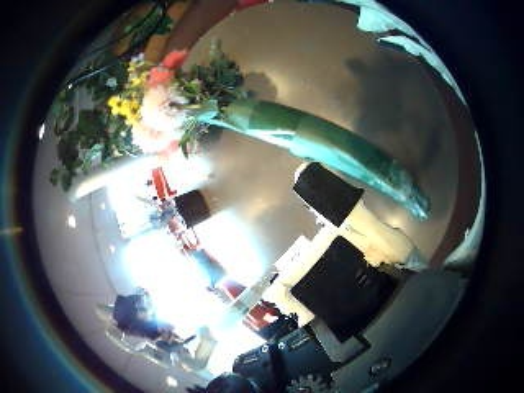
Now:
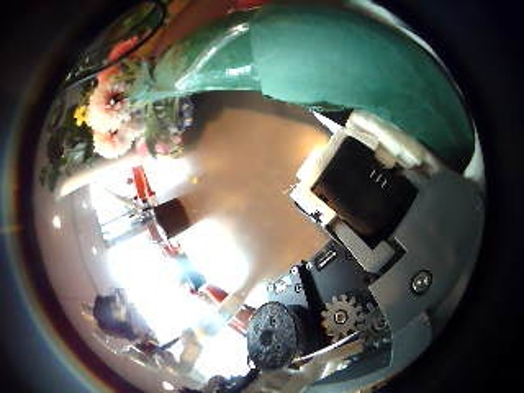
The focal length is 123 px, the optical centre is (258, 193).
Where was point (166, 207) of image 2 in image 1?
[187, 195]
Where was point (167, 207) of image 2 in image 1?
[189, 195]
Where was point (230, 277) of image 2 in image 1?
[248, 267]
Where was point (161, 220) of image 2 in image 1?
[182, 209]
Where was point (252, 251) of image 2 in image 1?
[273, 234]
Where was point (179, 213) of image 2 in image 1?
[200, 202]
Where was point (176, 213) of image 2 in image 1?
[196, 202]
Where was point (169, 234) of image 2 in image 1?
[189, 223]
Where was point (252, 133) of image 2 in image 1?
hidden
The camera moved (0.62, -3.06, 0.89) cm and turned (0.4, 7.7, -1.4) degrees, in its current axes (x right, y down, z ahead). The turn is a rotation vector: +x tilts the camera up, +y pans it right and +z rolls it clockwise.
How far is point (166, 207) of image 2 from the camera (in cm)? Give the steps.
Same point in image 1: (187, 195)
Lens distortion: too large to triangulate
Depth by eye ≈ 31.7 cm
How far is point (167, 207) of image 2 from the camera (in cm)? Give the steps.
Same point in image 1: (189, 195)
Lens distortion: too large to triangulate
Depth by eye ≈ 32.1 cm
